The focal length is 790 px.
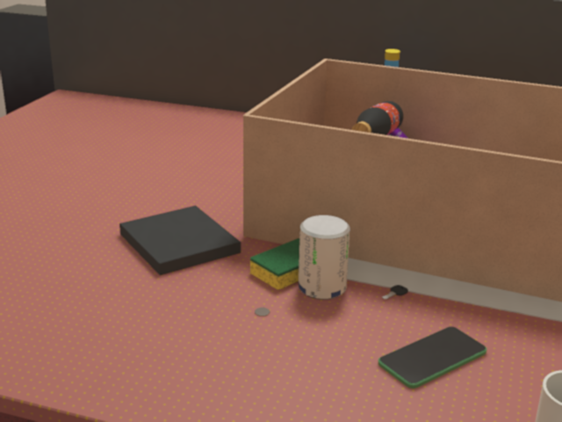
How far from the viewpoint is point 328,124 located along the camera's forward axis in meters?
1.661

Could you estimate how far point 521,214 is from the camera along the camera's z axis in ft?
3.823

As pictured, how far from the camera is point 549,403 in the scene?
2.687ft

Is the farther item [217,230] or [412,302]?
[217,230]

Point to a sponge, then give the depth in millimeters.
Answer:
[277,265], 1225 millimeters

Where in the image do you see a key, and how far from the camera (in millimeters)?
(396, 291), 1208 millimeters

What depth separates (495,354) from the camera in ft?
3.519

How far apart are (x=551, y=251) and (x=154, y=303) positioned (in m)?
0.596

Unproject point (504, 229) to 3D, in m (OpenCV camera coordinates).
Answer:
(0.336, 0.027, 1.184)

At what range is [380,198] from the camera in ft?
4.076

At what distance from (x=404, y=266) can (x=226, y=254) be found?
0.291 meters

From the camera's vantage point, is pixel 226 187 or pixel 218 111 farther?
pixel 218 111

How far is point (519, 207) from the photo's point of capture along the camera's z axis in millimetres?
1161

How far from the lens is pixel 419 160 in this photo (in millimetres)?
1193

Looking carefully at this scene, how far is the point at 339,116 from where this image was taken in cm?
164.5

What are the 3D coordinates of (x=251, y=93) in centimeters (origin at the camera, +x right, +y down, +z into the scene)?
(-7.3, -29.2, 196.5)

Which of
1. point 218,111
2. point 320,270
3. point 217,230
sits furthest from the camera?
point 218,111

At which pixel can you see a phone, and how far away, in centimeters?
(431, 357), 105.1 centimeters

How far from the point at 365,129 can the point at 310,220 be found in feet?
0.777

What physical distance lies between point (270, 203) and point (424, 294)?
0.299 meters

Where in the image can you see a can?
[323, 257]
